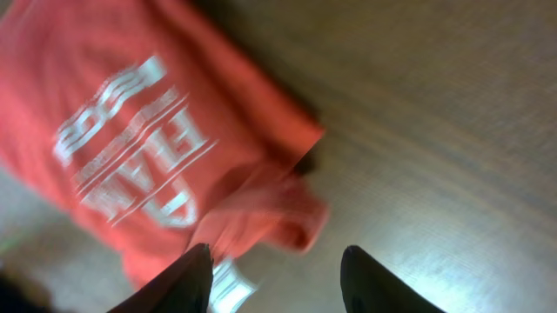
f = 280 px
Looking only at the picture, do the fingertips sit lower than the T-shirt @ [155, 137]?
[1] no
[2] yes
2

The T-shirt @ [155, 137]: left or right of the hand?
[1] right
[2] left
2

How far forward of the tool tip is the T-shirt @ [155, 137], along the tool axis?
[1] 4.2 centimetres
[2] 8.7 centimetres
2

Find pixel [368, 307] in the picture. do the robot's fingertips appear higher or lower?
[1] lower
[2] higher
2

